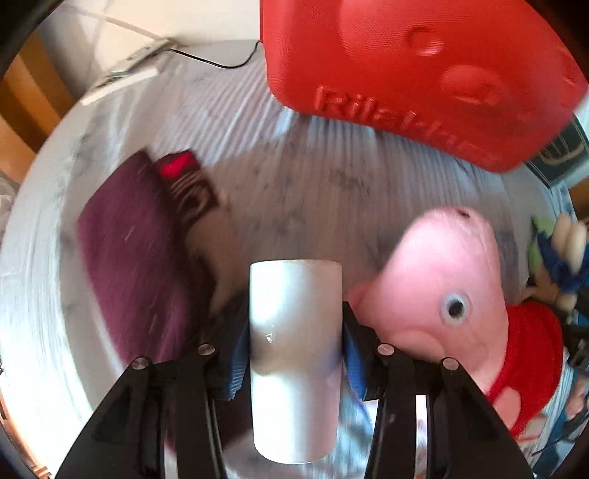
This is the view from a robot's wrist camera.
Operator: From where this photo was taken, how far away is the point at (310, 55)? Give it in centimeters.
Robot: 12.6 cm
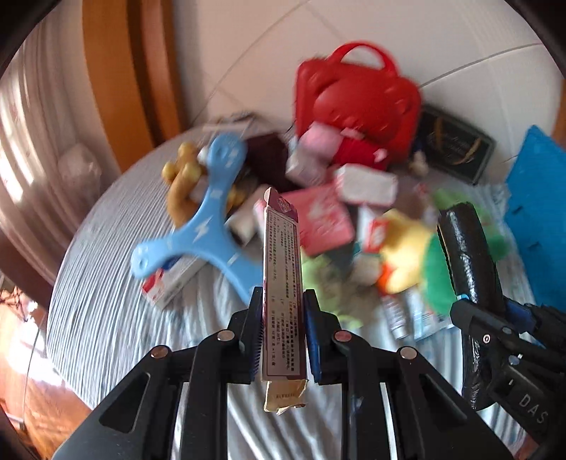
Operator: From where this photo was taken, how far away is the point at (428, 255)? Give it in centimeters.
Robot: 21.5 cm
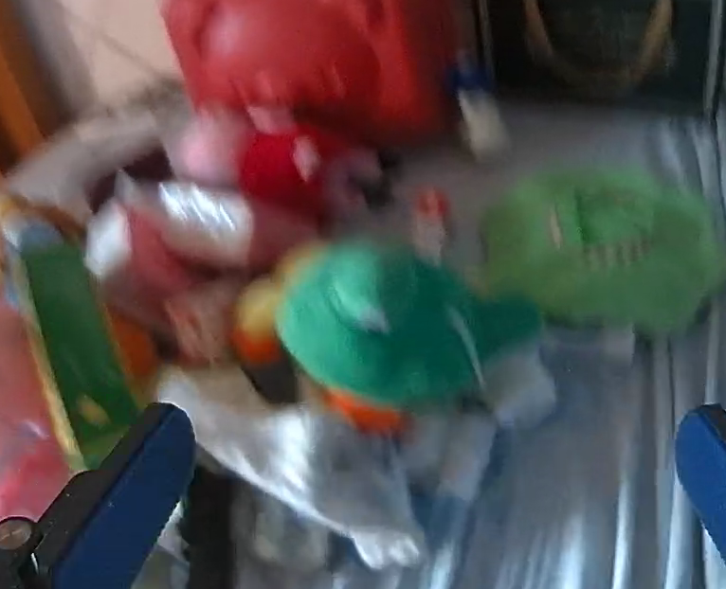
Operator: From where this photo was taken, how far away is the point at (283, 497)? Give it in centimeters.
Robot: 29.9 cm
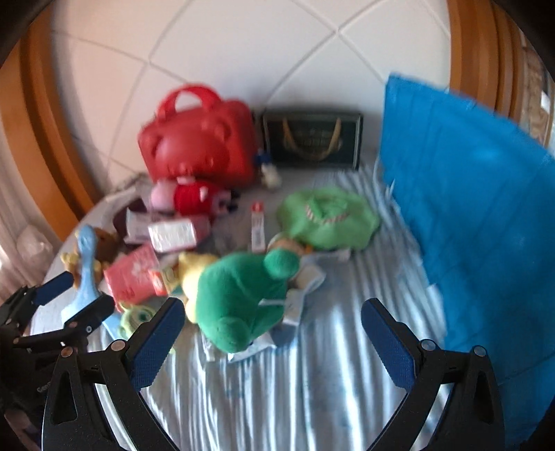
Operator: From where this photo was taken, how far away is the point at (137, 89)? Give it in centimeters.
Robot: 47.9 cm
